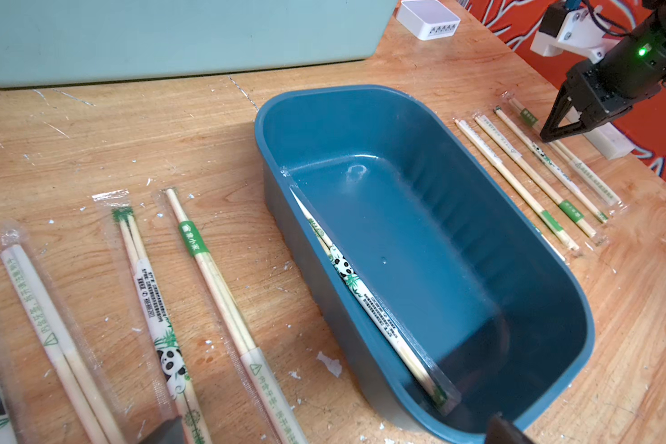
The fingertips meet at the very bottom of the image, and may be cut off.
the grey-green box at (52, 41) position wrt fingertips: Left: 20.5 centimeters, up: 12.3 centimeters, forward: 20.3 centimeters.
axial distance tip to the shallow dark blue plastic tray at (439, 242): 19.0 centimeters.
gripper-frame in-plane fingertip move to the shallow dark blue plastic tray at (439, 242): Right: 9.8 centimeters, down: 2.1 centimeters.
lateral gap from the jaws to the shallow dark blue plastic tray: Right: 9.8 centimeters.
